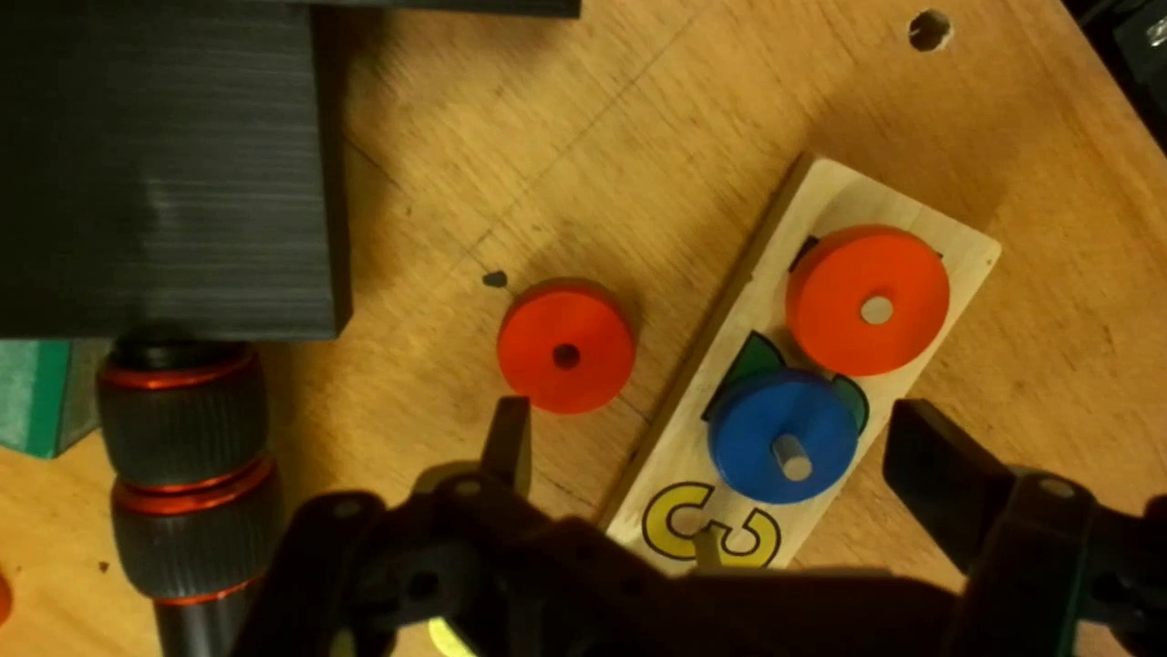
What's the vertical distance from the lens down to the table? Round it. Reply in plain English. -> It's 17 cm up.
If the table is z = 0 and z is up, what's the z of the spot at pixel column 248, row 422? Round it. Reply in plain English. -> Its height is 4 cm.
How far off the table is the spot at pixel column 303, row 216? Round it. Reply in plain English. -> It's 3 cm up.
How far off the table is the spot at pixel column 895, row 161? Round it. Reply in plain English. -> It's 0 cm up.
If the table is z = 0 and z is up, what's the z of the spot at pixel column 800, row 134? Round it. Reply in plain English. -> It's 0 cm up.
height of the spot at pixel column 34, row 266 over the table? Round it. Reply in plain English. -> It's 4 cm up.
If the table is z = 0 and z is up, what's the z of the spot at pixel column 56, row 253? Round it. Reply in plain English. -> Its height is 4 cm.
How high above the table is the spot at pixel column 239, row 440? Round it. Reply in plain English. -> Its height is 4 cm.
